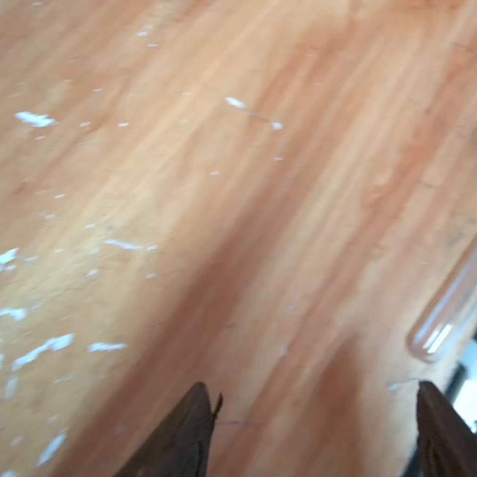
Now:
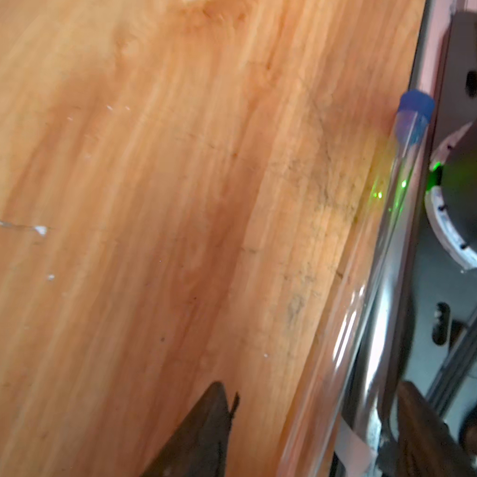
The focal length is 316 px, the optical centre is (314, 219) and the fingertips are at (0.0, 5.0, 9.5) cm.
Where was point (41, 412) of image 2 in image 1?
[258, 243]
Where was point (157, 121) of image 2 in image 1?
[372, 71]
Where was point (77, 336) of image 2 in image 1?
[290, 203]
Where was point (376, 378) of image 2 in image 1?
out of view
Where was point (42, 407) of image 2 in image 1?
[260, 240]
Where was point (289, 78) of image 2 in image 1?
out of view
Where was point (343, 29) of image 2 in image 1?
out of view
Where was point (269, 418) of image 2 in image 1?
[417, 307]
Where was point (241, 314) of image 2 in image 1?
[410, 228]
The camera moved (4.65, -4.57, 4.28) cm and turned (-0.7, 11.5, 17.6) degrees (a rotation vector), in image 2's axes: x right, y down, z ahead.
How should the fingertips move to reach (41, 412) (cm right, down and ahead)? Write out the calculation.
Same point in image 1: (258, 243)
Lens distortion: small
Without the rotation = (258, 243) rotated by (0.7, -11.5, -17.6) degrees = (200, 267)
Shift in x = 200 - 41 = 159 px
Pixels from centre = 200 - 314 = -114 px
Depth = (focal length * move right - pixels from centre * move ahead) / shift = (316 * 4.65 - (-114) * 4.28) / 159 = (1469.4 - (-487.92)) / 159 = 1957.32 / 159 = 12.3 cm
Right of the camera ~ -10.7 cm
Down from the camera ~ 7.1 cm
From the fingertips = (right, down, depth) - fingertips = (-10.7, 7.1, 12.3) - (0.0, 5.0, 9.5) = (-10.7, 2.1, 2.8) cm
Between the fingers? no
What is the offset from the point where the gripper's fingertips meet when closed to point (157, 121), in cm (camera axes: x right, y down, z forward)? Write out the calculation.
Same point in image 1: (372, 71)
Lens distortion: small
Without the rotation = (372, 71) rotated by (0.7, -11.5, -17.6) degrees = (261, 66)
Shift in x = 261 - 157 = 104 px
Pixels from centre = 261 - 314 = -53 px
Depth = (focal length * move right - pixels from centre * move ahead) / shift = (316 * 4.65 - (-53) * 4.28) / 104 = (1469.4 - (-226.84)) / 104 = 1696.24 / 104 = 16.3 cm
Right of the camera ~ -8.1 cm
Down from the camera ~ -4.8 cm
From the fingertips = (right, down, depth) - fingertips = (-8.1, -4.8, 16.3) - (0.0, 5.0, 9.5) = (-8.1, -9.8, 6.8) cm
Between the fingers? no
